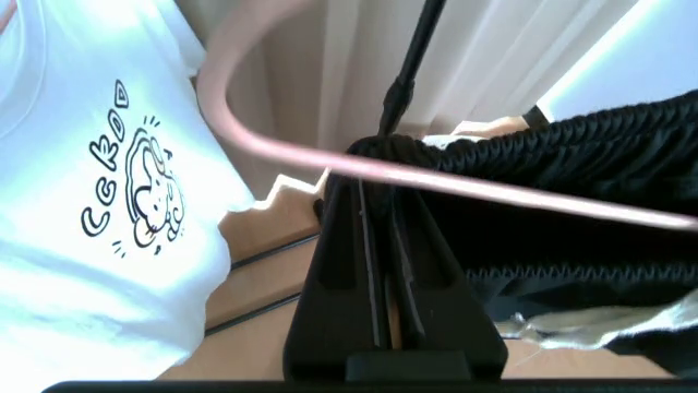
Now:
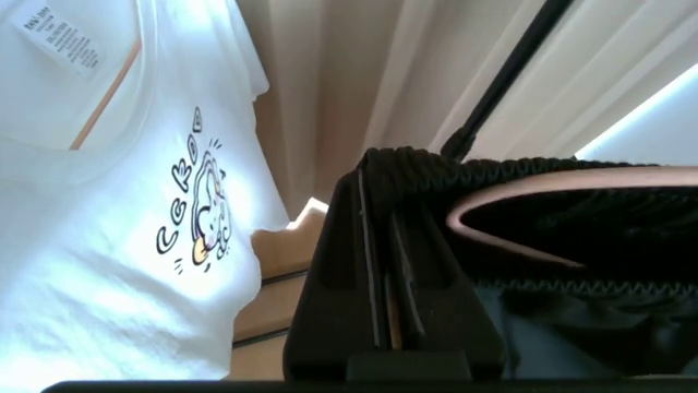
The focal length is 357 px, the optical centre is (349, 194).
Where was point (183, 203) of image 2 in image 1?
[112, 182]
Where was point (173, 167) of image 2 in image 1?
[92, 144]
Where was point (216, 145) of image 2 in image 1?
[153, 123]
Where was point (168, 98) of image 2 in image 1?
[71, 68]
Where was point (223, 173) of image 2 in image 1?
[168, 152]
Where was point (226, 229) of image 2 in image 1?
[177, 210]
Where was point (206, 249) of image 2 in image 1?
[152, 230]
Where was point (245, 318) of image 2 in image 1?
[219, 301]
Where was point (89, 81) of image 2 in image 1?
out of view
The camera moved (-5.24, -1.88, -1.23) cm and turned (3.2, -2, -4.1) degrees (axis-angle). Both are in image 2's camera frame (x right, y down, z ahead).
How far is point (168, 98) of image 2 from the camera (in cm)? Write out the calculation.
In image 1: (71, 68)
Lens distortion: small
Without the rotation = (71, 68) rotated by (-3.2, 2, 4.1) degrees = (104, 75)
Shift in x = 104 - 168 = -64 px
Pixels from centre = 104 - 349 = -245 px
Depth = (focal length * move right - pixels from centre * move ahead) / shift = (357 * (-5.24) - (-245) * (-1.23)) / (-64) = (-1870.68 - 301.35) / (-64) = -2172.03 / (-64) = 33.9 cm
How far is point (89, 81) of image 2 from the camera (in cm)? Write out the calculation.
In image 1: out of view, so can't triangulate
Estimated depth ≈ 23.2 cm
